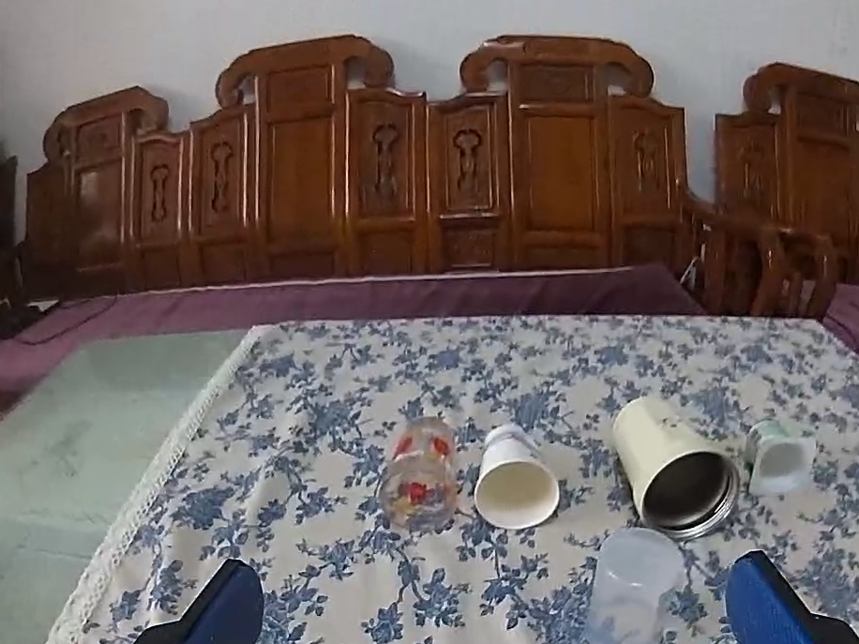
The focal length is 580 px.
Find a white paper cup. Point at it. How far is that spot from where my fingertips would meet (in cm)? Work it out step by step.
Where the fingertips would meet: pixel (494, 549), depth ≈ 13.1 cm
White paper cup: pixel (515, 483), depth ≈ 48.2 cm
Ahead = object depth - fingertip depth = 48.2 - 13.1 = 35.1 cm
Right of the fingertips ≈ 1.7 cm
Down from the fingertips ≈ 3.6 cm
Straight-line distance = sqrt(ahead^2 + right^2 + down^2) = sqrt(35.1^2 + 1.7^2 + 3.6^2) = 35.3 cm
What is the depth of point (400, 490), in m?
0.528
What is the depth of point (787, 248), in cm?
104.4
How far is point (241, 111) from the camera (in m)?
1.370
